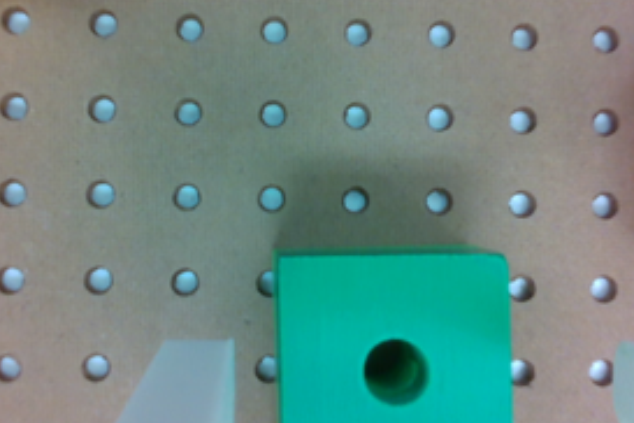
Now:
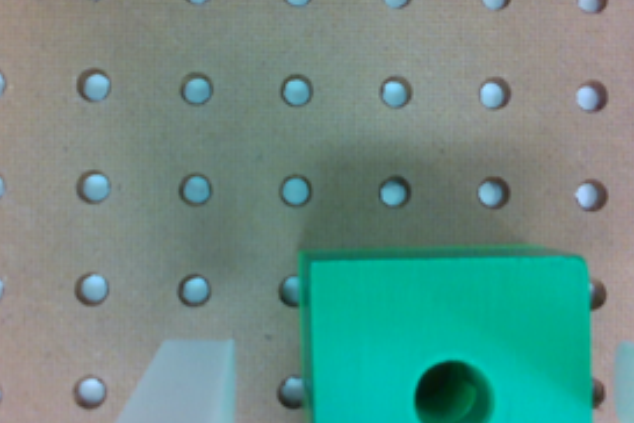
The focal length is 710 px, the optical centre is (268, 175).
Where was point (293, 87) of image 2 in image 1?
[270, 111]
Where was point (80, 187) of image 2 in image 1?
[89, 194]
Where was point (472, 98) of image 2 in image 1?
[421, 122]
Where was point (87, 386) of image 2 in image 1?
[93, 363]
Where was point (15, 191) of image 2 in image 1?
[34, 198]
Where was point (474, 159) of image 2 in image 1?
[423, 173]
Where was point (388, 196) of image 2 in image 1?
[350, 203]
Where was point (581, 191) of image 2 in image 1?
[514, 200]
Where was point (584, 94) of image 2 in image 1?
[516, 118]
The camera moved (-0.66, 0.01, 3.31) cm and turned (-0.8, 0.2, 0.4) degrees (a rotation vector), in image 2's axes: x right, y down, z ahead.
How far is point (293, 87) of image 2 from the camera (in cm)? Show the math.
In image 1: (270, 111)
Lens distortion: small
With the camera's turn undone = (270, 111) rotated by (0.8, -0.2, -0.4) degrees = (267, 101)
Disparity in x = 267 - 293 = -26 px
Pixels from centre = 267 - 268 = -1 px
Depth = (focal length × move right - pixels from centre × move ahead) / disparity = (710 × (-0.66) - (-1) × 3.31) / (-26) = (-468.6 - (-3.31)) / (-26) = -465.29 / (-26) = 17.9 cm
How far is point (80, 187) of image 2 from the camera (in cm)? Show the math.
In image 1: (89, 194)
Lens distortion: small
With the camera's turn undone = (89, 194) rotated by (0.8, -0.2, -0.4) degrees = (87, 185)
Disparity in x = 87 - 80 = 7 px, too small to triangulate
Estimated depth ≈ 17.8 cm
